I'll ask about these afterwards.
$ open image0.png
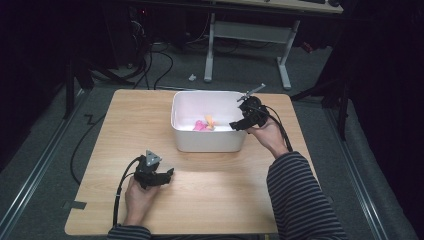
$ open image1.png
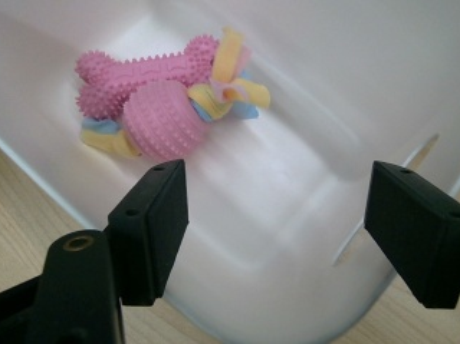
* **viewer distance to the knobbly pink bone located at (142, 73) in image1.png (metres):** 0.240
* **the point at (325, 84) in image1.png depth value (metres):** 0.243
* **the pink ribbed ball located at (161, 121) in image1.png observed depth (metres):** 0.203
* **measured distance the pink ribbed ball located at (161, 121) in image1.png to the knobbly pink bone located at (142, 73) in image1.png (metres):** 0.060
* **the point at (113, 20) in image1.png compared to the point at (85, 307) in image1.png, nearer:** point at (85, 307) in image1.png
